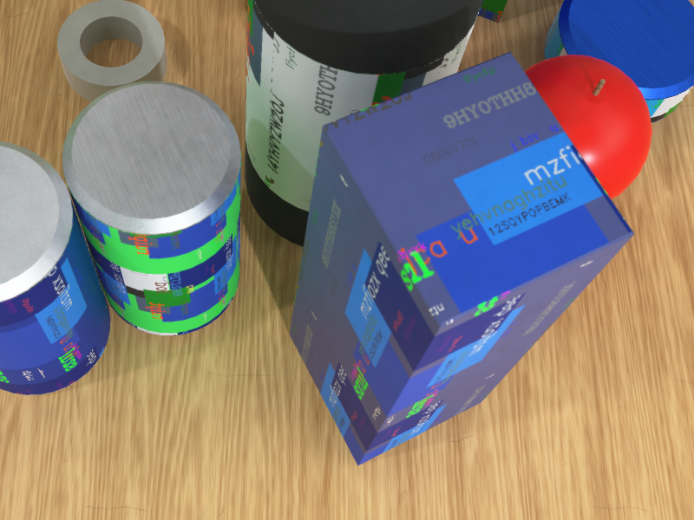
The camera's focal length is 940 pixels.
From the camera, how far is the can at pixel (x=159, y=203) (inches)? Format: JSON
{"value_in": 13.5}
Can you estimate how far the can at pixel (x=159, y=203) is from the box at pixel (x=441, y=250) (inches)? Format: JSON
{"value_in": 4.8}
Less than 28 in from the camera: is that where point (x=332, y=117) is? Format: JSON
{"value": true}
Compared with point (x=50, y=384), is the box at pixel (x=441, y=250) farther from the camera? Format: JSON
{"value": false}
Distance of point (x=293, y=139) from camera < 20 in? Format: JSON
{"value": true}
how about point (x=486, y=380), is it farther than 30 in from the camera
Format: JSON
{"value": false}
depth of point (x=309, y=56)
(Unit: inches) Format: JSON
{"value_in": 13.2}
